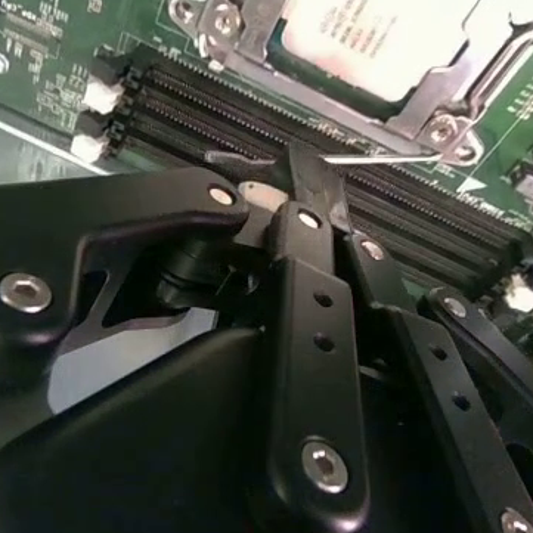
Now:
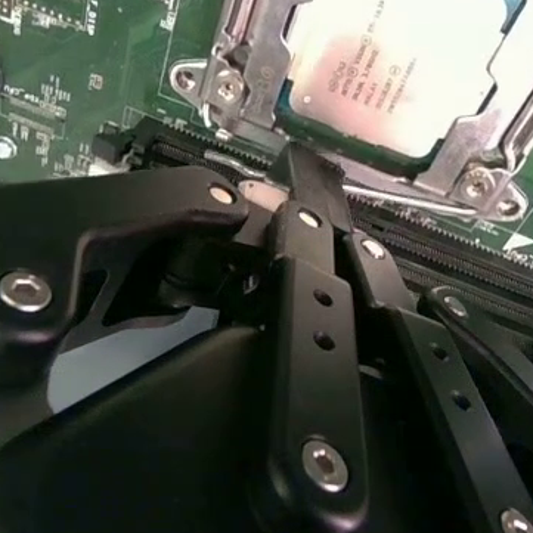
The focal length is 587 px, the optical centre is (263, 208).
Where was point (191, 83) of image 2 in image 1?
[188, 14]
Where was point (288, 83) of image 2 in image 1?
[282, 22]
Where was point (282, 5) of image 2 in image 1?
out of view
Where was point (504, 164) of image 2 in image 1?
[467, 113]
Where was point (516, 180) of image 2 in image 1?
[475, 129]
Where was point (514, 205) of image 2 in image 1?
[471, 152]
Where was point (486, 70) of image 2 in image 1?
[461, 26]
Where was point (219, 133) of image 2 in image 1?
[211, 64]
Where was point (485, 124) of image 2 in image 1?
[454, 76]
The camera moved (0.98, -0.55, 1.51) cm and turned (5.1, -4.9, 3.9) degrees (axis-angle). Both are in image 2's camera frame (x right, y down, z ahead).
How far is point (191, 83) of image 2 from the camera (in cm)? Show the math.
Same point in image 1: (188, 14)
Lens distortion: small
With the camera's turn undone = (188, 14) rotated by (-5.1, 4.9, -3.9) degrees = (229, 75)
Shift in x = 229 - 191 = 38 px
Pixels from centre = 229 - 263 = -34 px
Depth = (focal length · move right - pixels from centre · move ahead) / shift = (587 · 0.98 - (-34) · 1.51) / 38 = (575.26 - (-51.34)) / 38 = 626.6 / 38 = 16.5 cm
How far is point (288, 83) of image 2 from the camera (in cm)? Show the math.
Same point in image 1: (282, 22)
Lens distortion: small
With the camera's turn undone = (282, 22) rotated by (-5.1, 4.9, -3.9) degrees = (321, 75)
Shift in x = 321 - 288 = 33 px
Pixels from centre = 321 - 263 = 58 px
Depth = (focal length · move right - pixels from centre · move ahead) / shift = (587 · 0.98 - 58 · 1.51) / 33 = (575.26 - 87.58) / 33 = 487.68 / 33 = 14.8 cm
